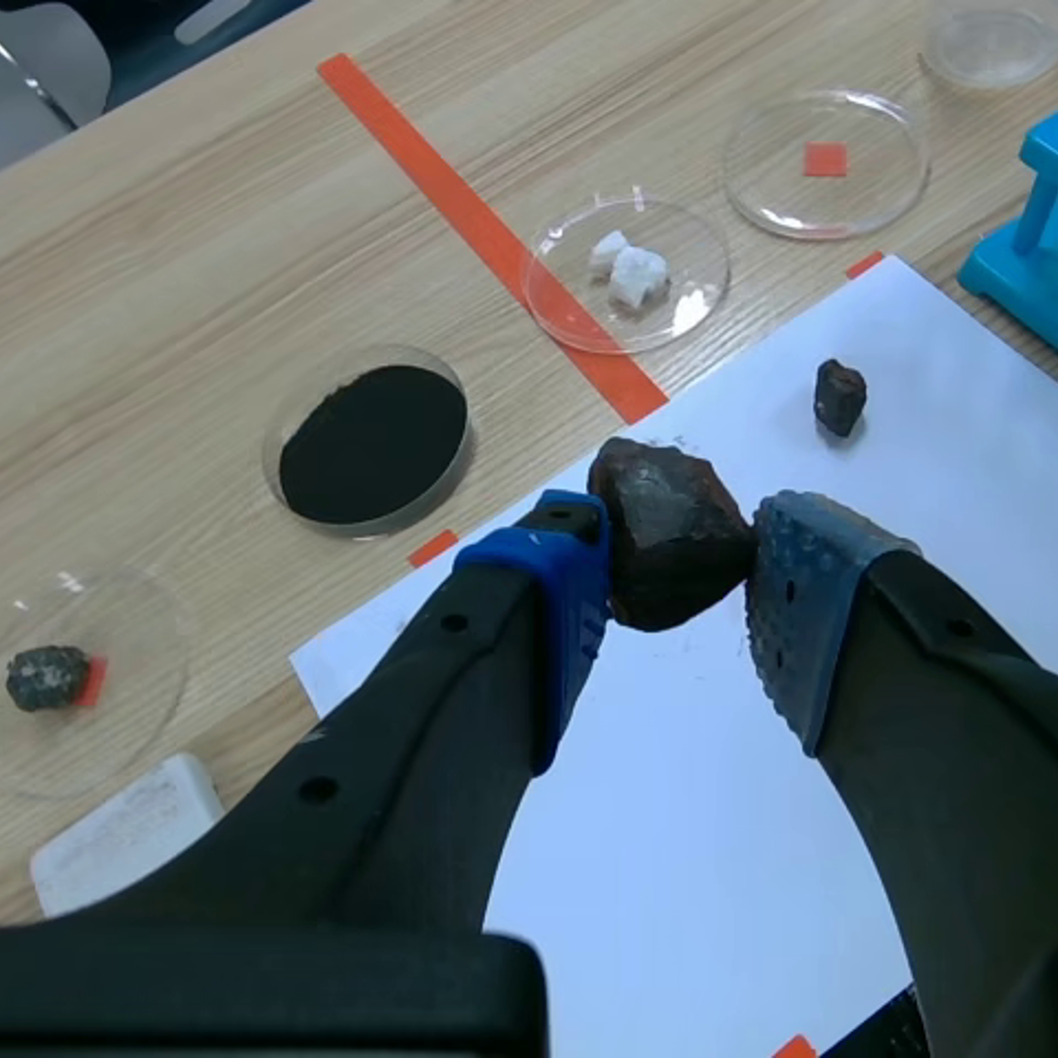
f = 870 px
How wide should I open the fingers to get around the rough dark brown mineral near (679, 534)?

0.8 inches

